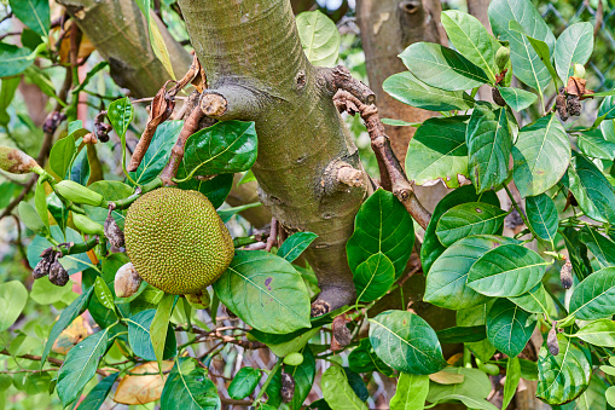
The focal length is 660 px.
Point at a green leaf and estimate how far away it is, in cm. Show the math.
Position in the image: (265, 292)
Opposite edges: (227, 269), (309, 322)
Span in pixels = √((309 − 227)² + (322 − 269)²) = 98 px
Actual span ≈ 14.1 cm
Depth = focal length × actual span / span in pixels = 660 × 14.1 / 98 = 95.0 cm
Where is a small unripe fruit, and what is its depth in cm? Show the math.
Position in the image: (79, 194)
Opposite edges: (56, 185), (102, 202)
Span in pixels = √((102 − 56)² + (202 − 185)²) = 49 px
Actual span ≈ 6.7 cm
Depth = focal length × actual span / span in pixels = 660 × 6.7 / 49 = 90.2 cm
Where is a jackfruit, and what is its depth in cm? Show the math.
Position in the image: (177, 241)
Opposite edges: (135, 201), (216, 278)
Span in pixels = √((216 − 135)² + (278 − 201)²) = 112 px
Actual span ≈ 15.1 cm
Depth = focal length × actual span / span in pixels = 660 × 15.1 / 112 = 89.0 cm
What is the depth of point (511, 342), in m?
0.97
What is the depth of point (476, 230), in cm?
99.0
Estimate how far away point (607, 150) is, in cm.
96.7
